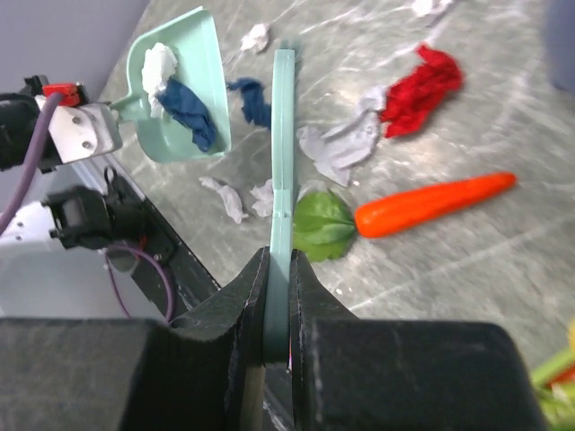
distance from camera to point <476, 273> in inches?
Answer:
15.4
Which is further off, point <46, 293> or point <481, 201>?
Answer:
point <46, 293>
Tell me how far into the scene point <540, 149> sits, measured from the camera. (in inches)
Answer:
14.5
Could you estimate how far point <264, 30> is from the camera in inches?
Answer:
19.7
how far is point <359, 199> from point <360, 104> in real life
(in inches)
Answer:
4.7
Give the depth of point <360, 104> relative to the camera. (in inches)
Answer:
17.2
the depth at point <359, 199> in inches?
Answer:
17.8
I'm wondering how far point <540, 149> is from point <476, 273>. (in inches)
Answer:
5.8
